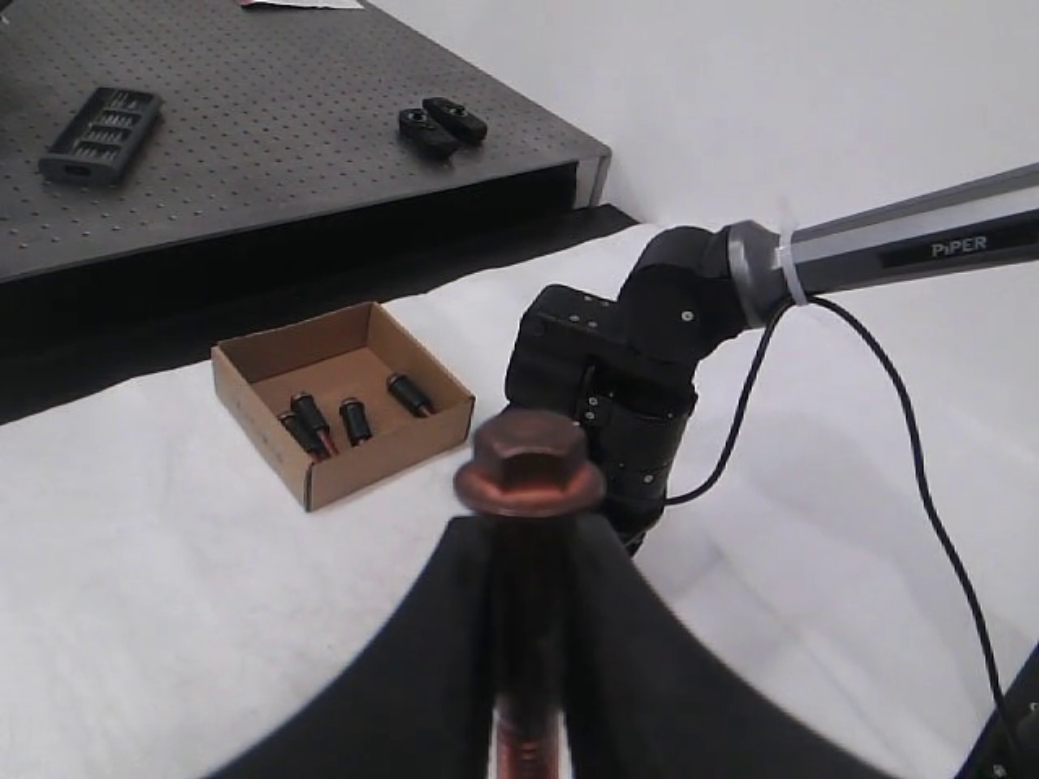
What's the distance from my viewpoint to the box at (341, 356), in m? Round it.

I'd say 0.73 m.

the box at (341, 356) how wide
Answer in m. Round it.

0.16 m, roughly.

